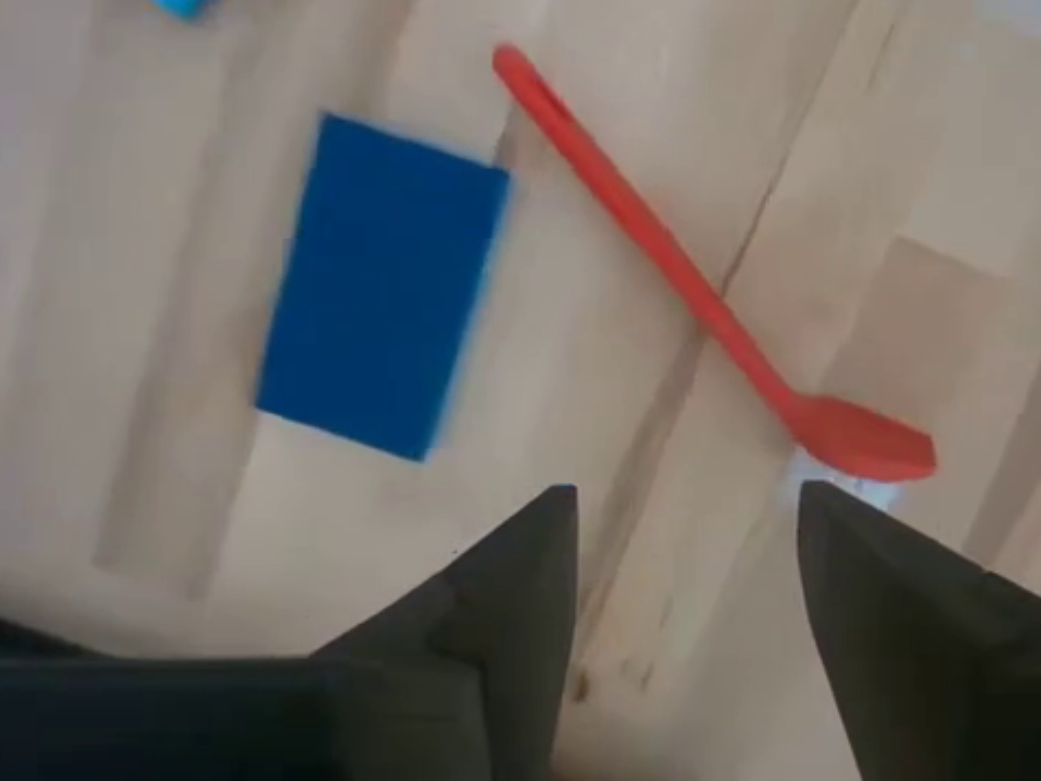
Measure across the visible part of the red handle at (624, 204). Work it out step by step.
Actual size ≈ 15.8 cm
Edge pixels: (496, 49), (792, 406)
Size in the image = sqrt((792 - 496)^2 + (406 - 49)^2) = 464 px
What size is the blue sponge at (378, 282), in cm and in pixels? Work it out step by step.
Actual size ≈ 10.2 cm
Edge pixels: (335, 432), (419, 145)
Size in the image = sqrt((419 - 335)^2 + (432 - 145)^2) = 299 px
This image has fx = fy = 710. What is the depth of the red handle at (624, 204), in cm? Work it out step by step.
Depth = focal length * actual size / size in the image = 710 * 15.8 / 464 = 24.2 cm
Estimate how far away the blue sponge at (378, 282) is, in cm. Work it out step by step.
Depth = focal length * actual size / size in the image = 710 * 10.2 / 299 = 24.2 cm
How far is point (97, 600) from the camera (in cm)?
27.1
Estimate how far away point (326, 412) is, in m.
0.244
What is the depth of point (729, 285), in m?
0.249
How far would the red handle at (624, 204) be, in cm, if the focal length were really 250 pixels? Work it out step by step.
Depth = focal length * actual size / size in the image = 250 * 15.8 / 464 = 8.5 cm
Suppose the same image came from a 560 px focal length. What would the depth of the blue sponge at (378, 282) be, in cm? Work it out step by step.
Depth = focal length * actual size / size in the image = 560 * 10.2 / 299 = 19.1 cm
